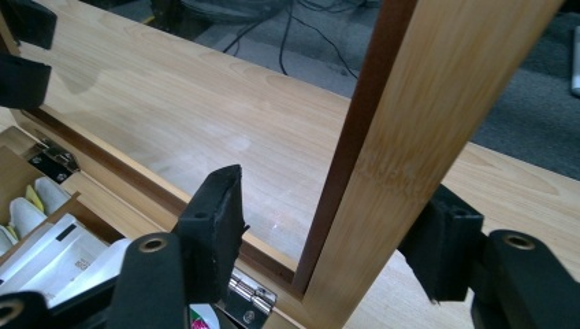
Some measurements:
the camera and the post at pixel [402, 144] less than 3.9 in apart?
Yes.

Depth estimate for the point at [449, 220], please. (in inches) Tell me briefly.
Approximately 2.7 in.

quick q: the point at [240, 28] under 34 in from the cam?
No.

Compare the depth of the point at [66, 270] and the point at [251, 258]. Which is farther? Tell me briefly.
The point at [66, 270] is further away.

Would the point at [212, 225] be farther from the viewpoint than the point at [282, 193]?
No.

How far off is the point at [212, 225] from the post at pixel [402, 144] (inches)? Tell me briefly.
1.8 in or so.

